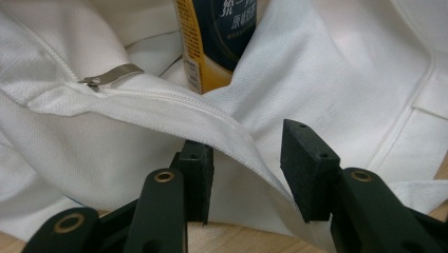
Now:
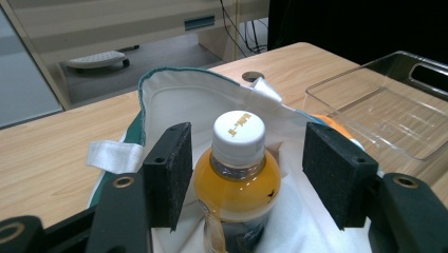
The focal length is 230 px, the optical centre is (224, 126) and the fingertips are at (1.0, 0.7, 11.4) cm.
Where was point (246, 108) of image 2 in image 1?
out of view
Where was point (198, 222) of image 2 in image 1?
[178, 58]
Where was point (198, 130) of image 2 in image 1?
out of view
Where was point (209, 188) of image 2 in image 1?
out of view
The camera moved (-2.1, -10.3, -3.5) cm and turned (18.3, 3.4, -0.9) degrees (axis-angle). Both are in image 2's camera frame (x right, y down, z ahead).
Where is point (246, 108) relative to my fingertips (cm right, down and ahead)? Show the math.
In image 1: out of view, so can't triangulate
Depth by eye ≈ 20.4 cm
Right of the camera = (x − centre x) × depth / focal length = (246 − 224) × 20.4 / 230 = 2.0 cm
Down from the camera = (y − centre y) × depth / focal length = (108 − 126) × 20.4 / 230 = -1.6 cm
Offset = (right, down, depth) − fingertips = (2.0, -1.6, 20.4) − (1.0, 0.7, 11.4) = (1.0, -2.3, 9.0) cm
Between the fingers? no
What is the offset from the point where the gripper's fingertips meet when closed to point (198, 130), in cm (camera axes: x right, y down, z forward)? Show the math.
In image 1: out of view, so can't triangulate
Depth by eye ≈ 22.9 cm
Right of the camera = (x − centre x) × depth / focal length = (198 − 224) × 22.9 / 230 = -2.6 cm
Down from the camera = (y − centre y) × depth / focal length = (130 − 126) × 22.9 / 230 = 0.4 cm
Offset = (right, down, depth) − fingertips = (-2.6, 0.4, 22.9) − (1.0, 0.7, 11.4) = (-3.6, -0.3, 11.5) cm
Between the fingers? no
